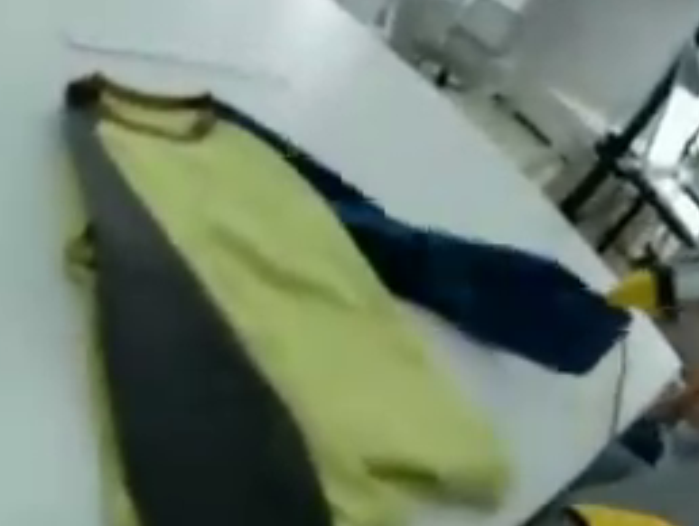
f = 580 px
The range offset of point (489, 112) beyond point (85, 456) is 453.2 cm.
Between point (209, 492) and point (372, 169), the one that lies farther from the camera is point (372, 169).
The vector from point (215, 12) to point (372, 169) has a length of 39.6 cm.
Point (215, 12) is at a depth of 81.3 cm.
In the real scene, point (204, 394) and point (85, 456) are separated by 6.9 cm, point to point.
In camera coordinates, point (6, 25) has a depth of 49.0 cm.
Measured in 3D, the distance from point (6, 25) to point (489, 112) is 468.0 cm.
